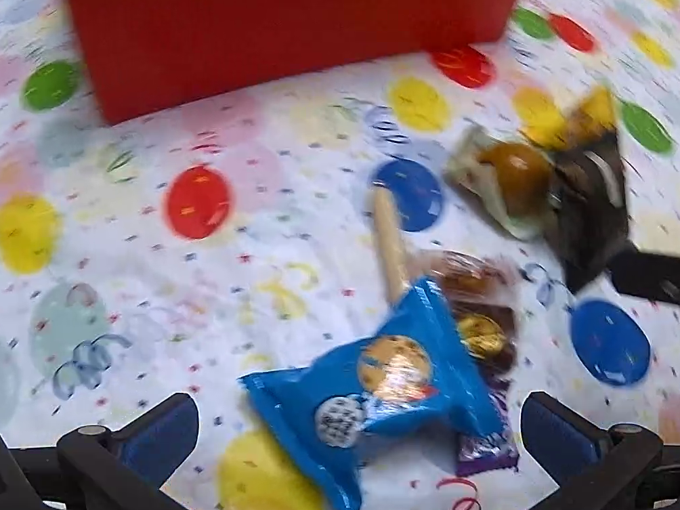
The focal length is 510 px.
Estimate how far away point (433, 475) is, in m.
0.20
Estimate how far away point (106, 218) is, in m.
0.23
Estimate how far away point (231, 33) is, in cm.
24.0
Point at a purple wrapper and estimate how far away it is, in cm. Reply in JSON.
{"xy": [476, 453], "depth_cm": 19.8}
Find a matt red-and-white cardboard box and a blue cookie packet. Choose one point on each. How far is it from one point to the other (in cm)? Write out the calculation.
Matt red-and-white cardboard box: pixel (183, 7), depth ≈ 21.1 cm
Blue cookie packet: pixel (405, 376), depth ≈ 17.7 cm
Offset across the image ≈ 19.5 cm
Depth offset = 21.1 - 17.7 = 3.4 cm
Straight-line distance = √(offset across the image² + depth offset²) = √(19.5² + 3.4²) = 19.8 cm
